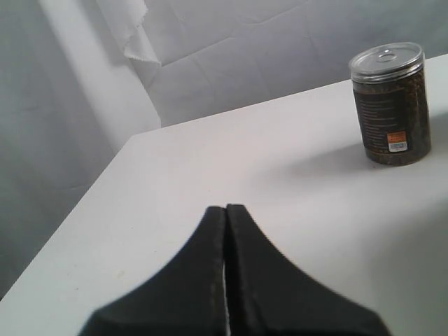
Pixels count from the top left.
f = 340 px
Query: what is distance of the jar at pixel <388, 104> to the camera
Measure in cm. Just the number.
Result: 35.1
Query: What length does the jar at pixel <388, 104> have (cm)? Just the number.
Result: 13.4
